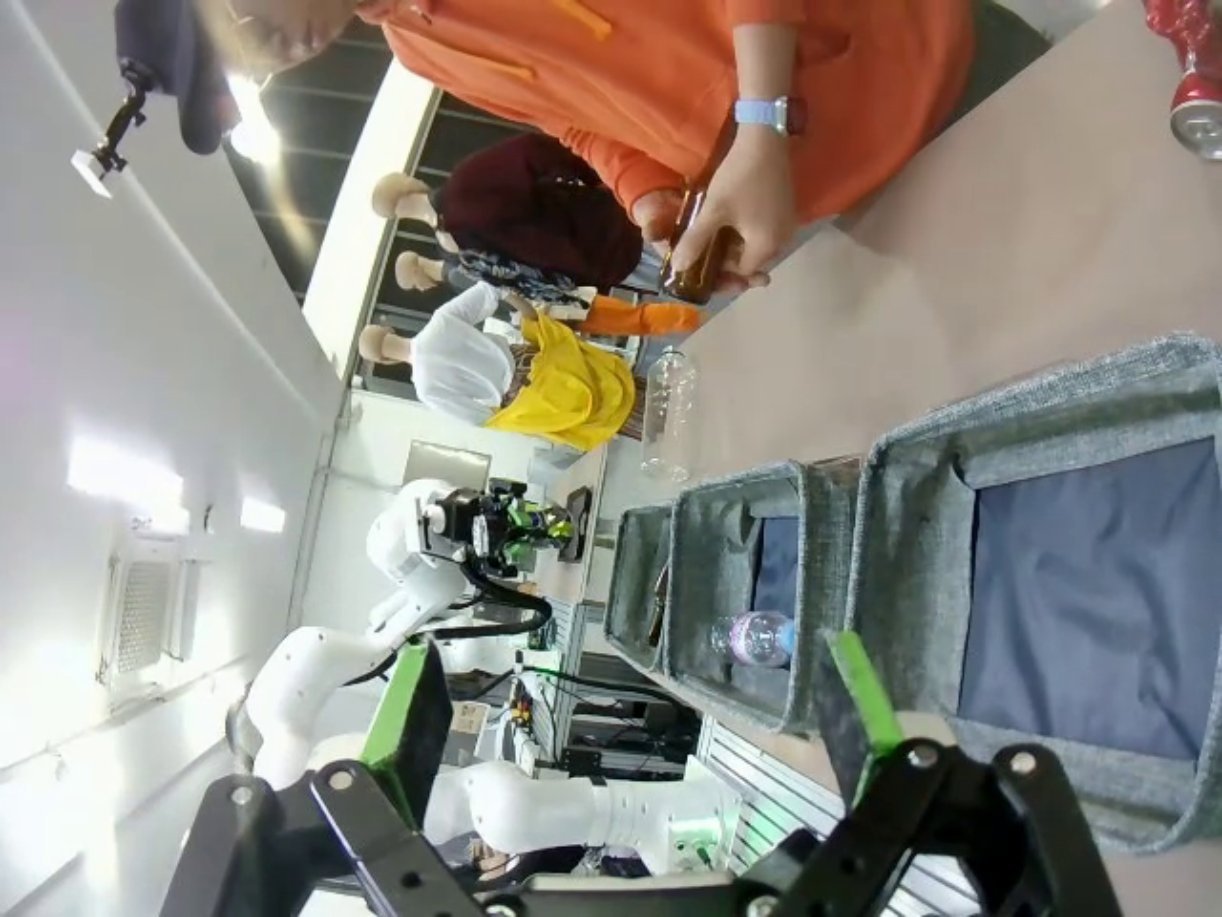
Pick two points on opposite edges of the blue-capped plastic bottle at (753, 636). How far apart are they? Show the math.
Actual size: about 5.3 cm
Opposite edges: (753, 612), (753, 665)
Size in the image = 665 - 612 = 53 px
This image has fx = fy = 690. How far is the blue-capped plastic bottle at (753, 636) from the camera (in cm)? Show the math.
Distance from the camera = focal length * actual size / size in the image = 690 * 5.3 / 53 = 69.0 cm
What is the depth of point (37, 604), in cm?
172.3
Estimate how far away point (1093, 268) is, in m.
0.357
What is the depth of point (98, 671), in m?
2.146
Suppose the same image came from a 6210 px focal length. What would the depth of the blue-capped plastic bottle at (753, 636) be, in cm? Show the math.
Distance from the camera = focal length * actual size / size in the image = 6210 * 5.3 / 53 = 621.0 cm
